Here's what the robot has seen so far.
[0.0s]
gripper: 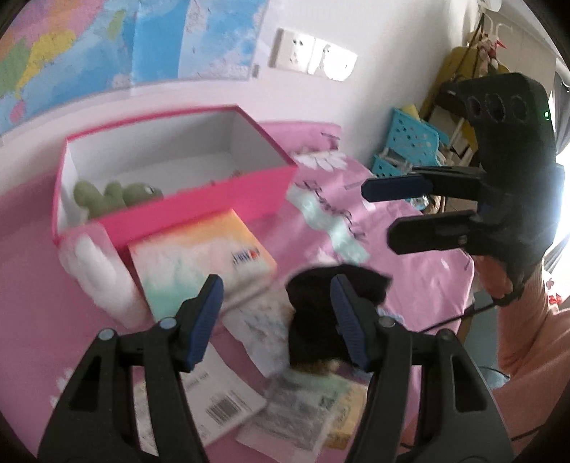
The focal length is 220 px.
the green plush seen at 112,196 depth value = 17.8 centimetres
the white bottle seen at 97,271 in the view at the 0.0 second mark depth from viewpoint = 11.0 centimetres
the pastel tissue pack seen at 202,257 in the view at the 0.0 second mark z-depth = 18.8 centimetres
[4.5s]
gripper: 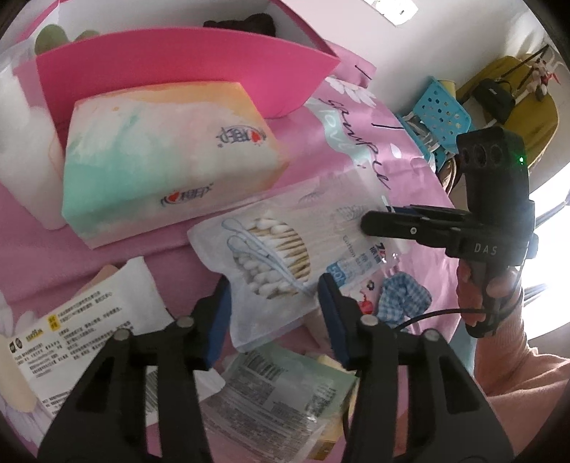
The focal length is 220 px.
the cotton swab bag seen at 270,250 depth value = 12.6 centimetres
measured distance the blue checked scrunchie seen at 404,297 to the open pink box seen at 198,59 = 22.2 centimetres
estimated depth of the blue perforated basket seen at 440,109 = 54.1 centimetres
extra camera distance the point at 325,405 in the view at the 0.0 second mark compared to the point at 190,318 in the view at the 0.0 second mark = 6.5 centimetres
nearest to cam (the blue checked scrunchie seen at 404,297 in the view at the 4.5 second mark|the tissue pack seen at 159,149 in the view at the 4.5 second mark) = the tissue pack
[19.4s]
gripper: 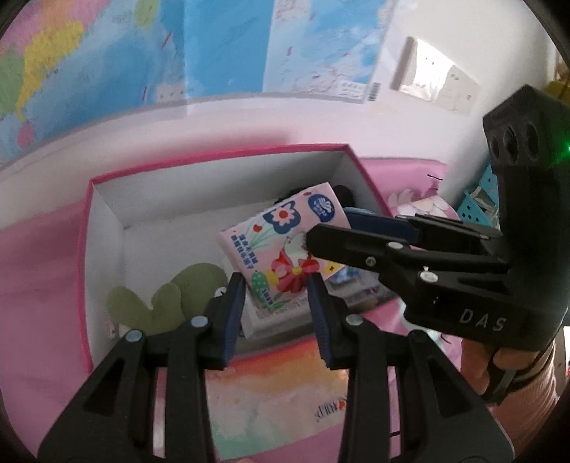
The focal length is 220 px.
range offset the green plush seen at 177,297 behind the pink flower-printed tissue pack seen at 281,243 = 3.1 centimetres
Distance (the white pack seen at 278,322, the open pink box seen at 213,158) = 15.7 centimetres
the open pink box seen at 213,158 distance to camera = 19.4 centimetres
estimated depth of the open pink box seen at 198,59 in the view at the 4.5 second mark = 10.3 centimetres
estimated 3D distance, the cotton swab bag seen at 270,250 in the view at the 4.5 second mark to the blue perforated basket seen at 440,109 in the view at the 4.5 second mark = 81.2 centimetres
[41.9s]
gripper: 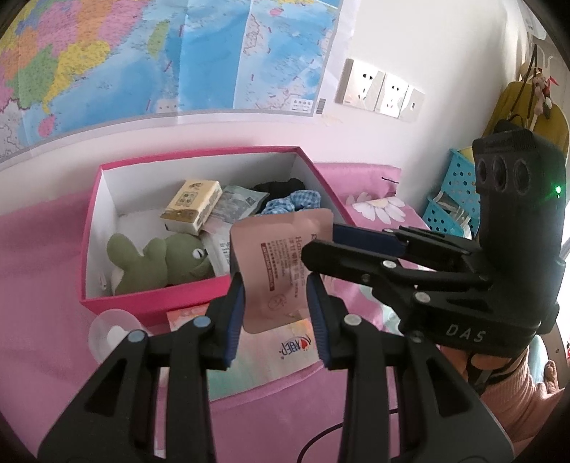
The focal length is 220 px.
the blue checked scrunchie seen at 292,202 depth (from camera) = 27.7 centimetres
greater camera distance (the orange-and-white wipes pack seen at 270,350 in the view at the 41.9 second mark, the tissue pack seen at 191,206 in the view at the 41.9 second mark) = the tissue pack
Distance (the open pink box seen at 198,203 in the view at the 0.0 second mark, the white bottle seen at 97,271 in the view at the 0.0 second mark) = 11.7 centimetres
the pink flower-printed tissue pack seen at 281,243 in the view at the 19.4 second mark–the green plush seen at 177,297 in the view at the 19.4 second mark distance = 9.8 centimetres
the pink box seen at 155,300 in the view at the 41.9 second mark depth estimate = 14.6 centimetres
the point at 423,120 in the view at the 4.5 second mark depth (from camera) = 62.0 centimetres
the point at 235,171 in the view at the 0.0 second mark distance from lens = 35.7 centimetres
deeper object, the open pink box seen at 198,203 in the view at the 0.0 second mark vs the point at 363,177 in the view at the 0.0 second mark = the point at 363,177 in the view at the 0.0 second mark
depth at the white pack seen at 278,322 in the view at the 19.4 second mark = 16.5 centimetres
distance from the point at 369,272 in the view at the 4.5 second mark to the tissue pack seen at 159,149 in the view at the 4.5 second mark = 15.2 centimetres
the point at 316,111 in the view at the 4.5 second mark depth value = 24.5 centimetres
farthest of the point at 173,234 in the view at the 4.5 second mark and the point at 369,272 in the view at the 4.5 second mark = the point at 369,272 in the view at the 4.5 second mark
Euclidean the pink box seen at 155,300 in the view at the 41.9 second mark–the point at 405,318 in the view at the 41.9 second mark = 16.7 centimetres
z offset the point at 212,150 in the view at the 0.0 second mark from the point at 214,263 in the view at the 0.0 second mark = 17.6 centimetres
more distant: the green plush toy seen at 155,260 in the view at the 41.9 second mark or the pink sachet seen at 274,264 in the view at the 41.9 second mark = the green plush toy
